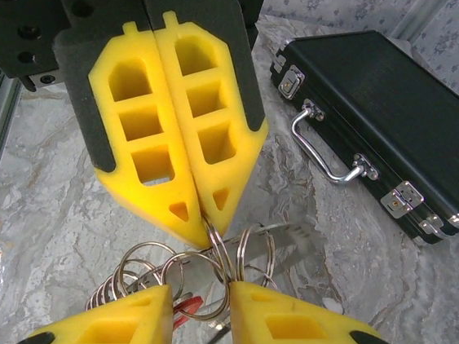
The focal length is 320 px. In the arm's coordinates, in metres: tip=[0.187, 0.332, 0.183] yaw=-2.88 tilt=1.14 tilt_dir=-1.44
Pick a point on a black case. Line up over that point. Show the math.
Black case: at (380, 108)
Where the gripper would land: below the picture
Offset right in the picture ≈ 0.243 m
Offset up in the picture ≈ 0.261 m
Picture right, in the arm's axes = (cos(yaw), sin(yaw)) = (cos(-2.88), sin(-2.88)) = (-0.966, -0.259)
Picture up, in the arm's axes = (-sin(yaw), cos(yaw)) = (0.259, -0.966)
Move = offset right × picture right + offset up × picture up = 0.243 × (-0.966, -0.259) + 0.261 × (0.259, -0.966) = (-0.167, -0.315) m
Target = tip + move = (0.187, 0.332) + (-0.167, -0.315) = (0.020, 0.017) m
Distance to move = √((-0.167)² + (-0.315)²) = 0.357 m
Already lined up (within 0.02 m)? 0.357 ≥ 0.02, so no
